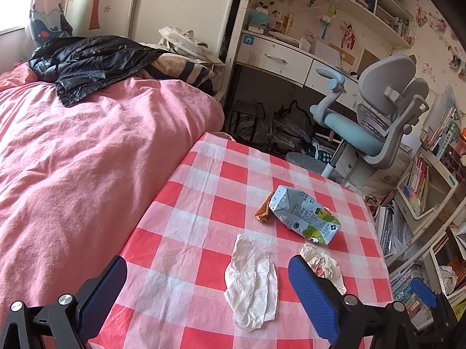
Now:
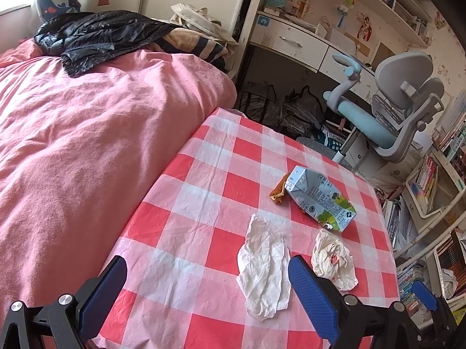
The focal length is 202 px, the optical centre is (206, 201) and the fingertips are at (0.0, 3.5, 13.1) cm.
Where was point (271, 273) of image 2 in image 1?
[257, 287]
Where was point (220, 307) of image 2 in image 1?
[210, 320]
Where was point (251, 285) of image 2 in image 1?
[238, 300]
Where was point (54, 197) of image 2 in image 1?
[57, 225]
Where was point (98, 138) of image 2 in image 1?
[94, 170]
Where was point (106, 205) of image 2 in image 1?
[104, 232]
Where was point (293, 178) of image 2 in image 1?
[276, 198]
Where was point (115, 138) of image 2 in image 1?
[109, 170]
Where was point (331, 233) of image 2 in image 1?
[317, 246]
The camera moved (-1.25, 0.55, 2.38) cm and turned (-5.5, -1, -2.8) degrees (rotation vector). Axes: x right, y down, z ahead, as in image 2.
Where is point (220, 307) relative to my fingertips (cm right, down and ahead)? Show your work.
Match in image 1: (210, 320)
Lens distortion: too large to triangulate
Depth by eye ~ 18.4 cm
Right of the camera ~ 1.4 cm
Down from the camera ~ 10.8 cm
Offset = (right, down, depth) - fingertips = (1.4, 10.8, 18.4) - (0.0, 3.5, 13.1) = (1.4, 7.3, 5.3) cm
Would the fingertips close on that exact spot? no
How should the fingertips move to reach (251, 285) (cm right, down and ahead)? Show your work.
Match in image 1: (238, 300)
Lens distortion: too large to triangulate
Depth by eye ~ 19.8 cm
Right of the camera ~ 4.8 cm
Down from the camera ~ 9.0 cm
Offset = (right, down, depth) - fingertips = (4.8, 9.0, 19.8) - (0.0, 3.5, 13.1) = (4.8, 5.5, 6.7) cm
Would the fingertips close on that exact spot? no
